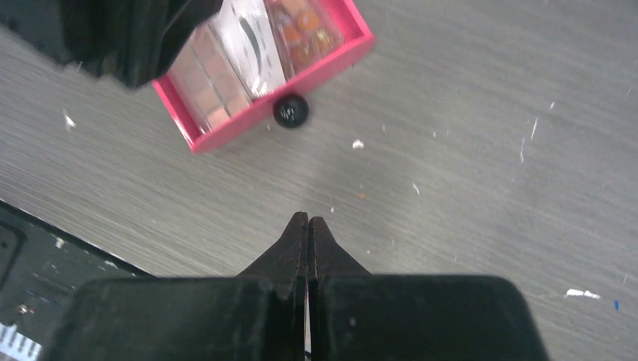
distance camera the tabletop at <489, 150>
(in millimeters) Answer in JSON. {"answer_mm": 285}
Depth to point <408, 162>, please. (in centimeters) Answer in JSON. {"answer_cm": 29.1}
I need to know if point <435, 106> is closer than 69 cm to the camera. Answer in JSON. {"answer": true}
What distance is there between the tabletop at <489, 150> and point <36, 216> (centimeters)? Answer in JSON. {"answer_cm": 43.4}
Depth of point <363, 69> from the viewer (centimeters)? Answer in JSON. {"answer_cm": 29.3}
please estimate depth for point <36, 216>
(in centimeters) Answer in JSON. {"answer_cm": 31.8}
